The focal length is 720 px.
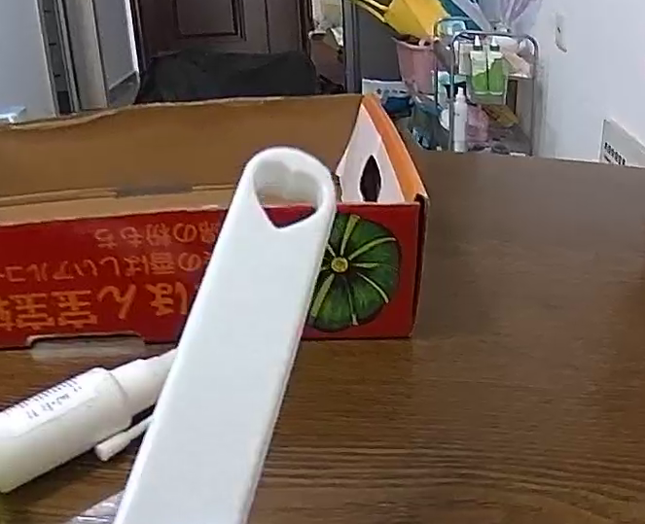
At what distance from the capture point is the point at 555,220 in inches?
19.50

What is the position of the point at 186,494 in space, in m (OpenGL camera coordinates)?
(-0.024, -0.041, -0.123)

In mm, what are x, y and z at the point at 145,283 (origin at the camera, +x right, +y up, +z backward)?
(-81, -9, -327)

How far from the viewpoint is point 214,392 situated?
133 mm

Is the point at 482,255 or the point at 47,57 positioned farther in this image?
the point at 47,57

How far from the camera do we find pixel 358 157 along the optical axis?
48.3cm

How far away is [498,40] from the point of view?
6.339 feet

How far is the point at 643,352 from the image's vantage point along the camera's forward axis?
34.3cm

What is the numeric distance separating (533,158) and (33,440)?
0.51 meters

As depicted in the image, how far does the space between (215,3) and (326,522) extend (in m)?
4.72

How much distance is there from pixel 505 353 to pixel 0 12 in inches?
122.43

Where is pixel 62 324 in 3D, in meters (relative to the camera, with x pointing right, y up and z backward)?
(-0.125, -0.028, -0.335)

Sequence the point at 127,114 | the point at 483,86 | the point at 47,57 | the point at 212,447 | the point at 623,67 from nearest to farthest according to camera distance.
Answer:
1. the point at 212,447
2. the point at 127,114
3. the point at 623,67
4. the point at 483,86
5. the point at 47,57

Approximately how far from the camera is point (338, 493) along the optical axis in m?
0.25

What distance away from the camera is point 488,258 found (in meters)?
0.43

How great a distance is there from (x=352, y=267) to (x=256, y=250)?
0.18 meters

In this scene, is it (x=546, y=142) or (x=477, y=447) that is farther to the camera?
(x=546, y=142)

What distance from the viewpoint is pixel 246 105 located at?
0.52 m

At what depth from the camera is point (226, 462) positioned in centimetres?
12.7

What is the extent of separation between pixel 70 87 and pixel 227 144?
3.50 meters

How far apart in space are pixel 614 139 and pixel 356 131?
1060mm

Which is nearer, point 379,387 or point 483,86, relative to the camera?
point 379,387

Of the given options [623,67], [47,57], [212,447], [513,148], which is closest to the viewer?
[212,447]
